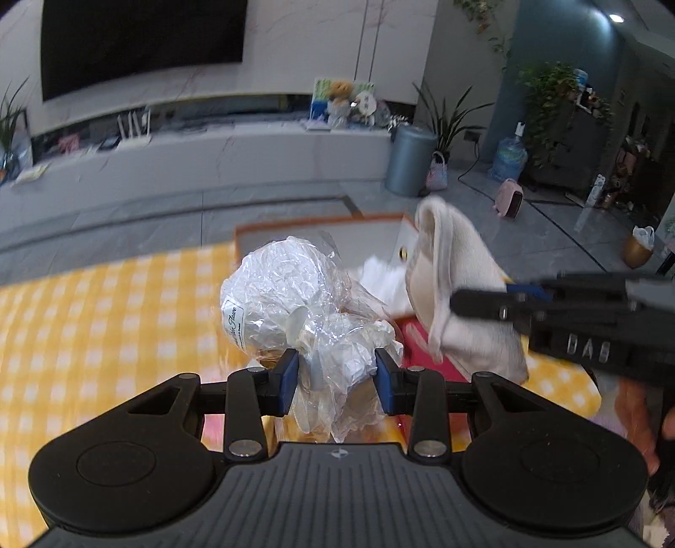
Guess how far the point at (409, 341) is from the lens.
A. 71 mm
B. 151 mm
C. 33 mm
D. 322 mm
=> D. 322 mm
Could you figure out which of the point at (437, 390) and the point at (480, 208) is farther away?
A. the point at (437, 390)
B. the point at (480, 208)
=> B. the point at (480, 208)
Next: depth of the point at (363, 349) minus depth of the point at (391, 378).
A. 26 mm
B. 54 mm
=> A. 26 mm
What is the depth value of the point at (203, 64)?
A. 1229 mm
B. 730 mm
=> A. 1229 mm
How far does the point at (127, 79) sit from the point at (203, 64)?
A. 464 mm
B. 207 mm
C. 310 mm
=> A. 464 mm
